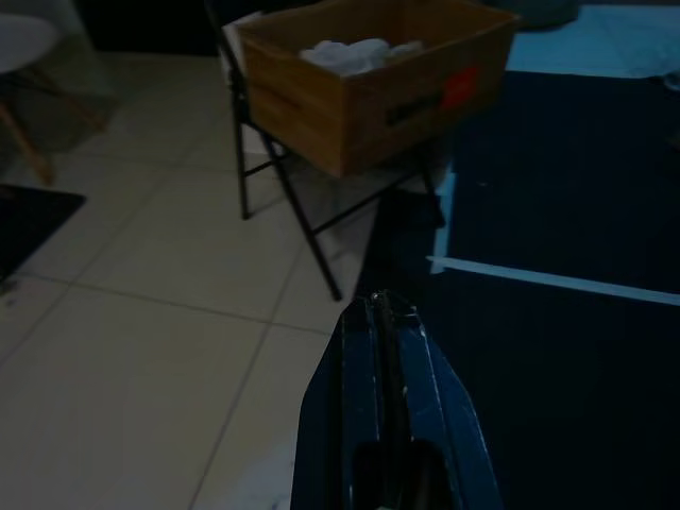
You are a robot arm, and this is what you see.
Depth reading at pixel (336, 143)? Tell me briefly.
I'd estimate 28.7 inches.
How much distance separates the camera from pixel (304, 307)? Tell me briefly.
I'd say 42.5 inches.
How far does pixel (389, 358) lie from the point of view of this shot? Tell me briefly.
The camera is 2.9 inches from pixel (389, 358).
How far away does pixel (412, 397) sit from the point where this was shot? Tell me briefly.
That's 2.7 inches.
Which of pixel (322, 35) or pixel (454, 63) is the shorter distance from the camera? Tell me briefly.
That would be pixel (454, 63).
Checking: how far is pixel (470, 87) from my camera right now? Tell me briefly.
Approximately 34.3 inches.
